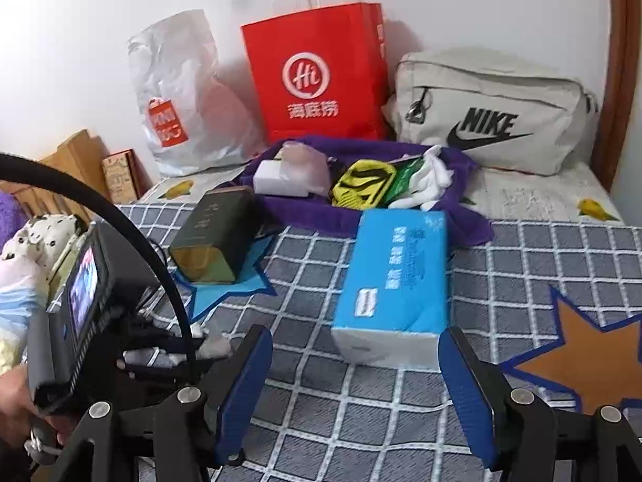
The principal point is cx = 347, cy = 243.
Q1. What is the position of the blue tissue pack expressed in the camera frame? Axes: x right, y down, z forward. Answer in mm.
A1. 27, 52, 241

